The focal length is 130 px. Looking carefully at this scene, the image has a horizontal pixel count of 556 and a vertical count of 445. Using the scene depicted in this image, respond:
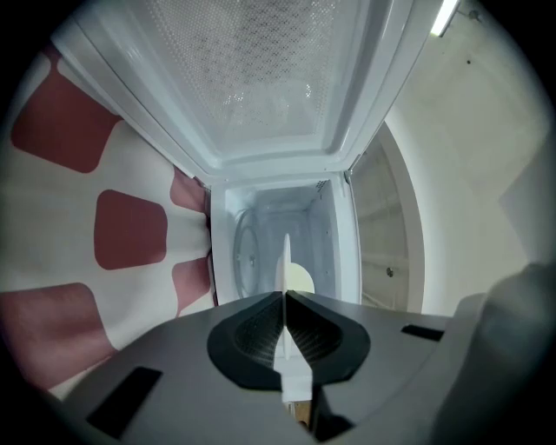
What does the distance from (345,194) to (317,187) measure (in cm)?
5.6

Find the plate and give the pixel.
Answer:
(285,262)

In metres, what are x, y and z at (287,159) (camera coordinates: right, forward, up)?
(0.010, 0.159, 0.086)

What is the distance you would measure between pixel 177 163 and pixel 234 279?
7.45 inches

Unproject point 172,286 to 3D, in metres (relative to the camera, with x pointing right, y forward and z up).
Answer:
(-0.130, 0.126, -0.074)

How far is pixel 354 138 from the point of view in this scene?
4.80 inches

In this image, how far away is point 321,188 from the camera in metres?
0.24

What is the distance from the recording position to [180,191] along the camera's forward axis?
157 mm

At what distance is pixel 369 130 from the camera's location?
4.25 inches

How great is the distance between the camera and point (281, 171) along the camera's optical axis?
7.28 inches

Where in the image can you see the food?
(301,279)

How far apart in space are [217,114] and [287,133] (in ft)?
0.24

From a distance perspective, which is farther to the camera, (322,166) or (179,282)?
(322,166)

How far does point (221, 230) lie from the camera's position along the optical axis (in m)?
0.20

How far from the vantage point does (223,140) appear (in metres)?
0.13

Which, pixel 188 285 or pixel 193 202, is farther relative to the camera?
pixel 193 202

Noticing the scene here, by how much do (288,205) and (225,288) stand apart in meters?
0.30

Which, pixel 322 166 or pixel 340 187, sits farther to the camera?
pixel 340 187

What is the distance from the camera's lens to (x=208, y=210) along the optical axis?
0.23m
